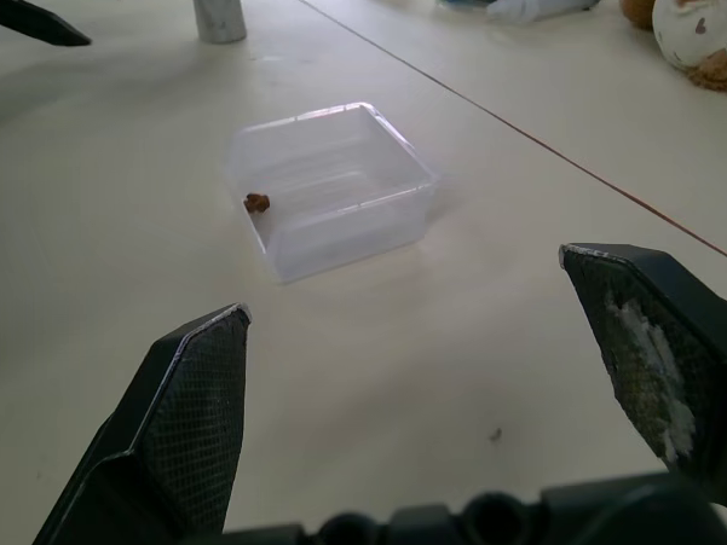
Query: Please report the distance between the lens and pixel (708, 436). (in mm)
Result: 60 mm
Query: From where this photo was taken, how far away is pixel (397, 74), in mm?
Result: 434 mm
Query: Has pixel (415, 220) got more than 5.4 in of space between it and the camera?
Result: yes
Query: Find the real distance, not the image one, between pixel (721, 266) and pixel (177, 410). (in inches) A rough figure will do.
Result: 11 in
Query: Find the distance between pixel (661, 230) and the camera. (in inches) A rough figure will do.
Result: 11 in
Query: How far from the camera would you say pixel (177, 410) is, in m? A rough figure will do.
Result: 0.07 m
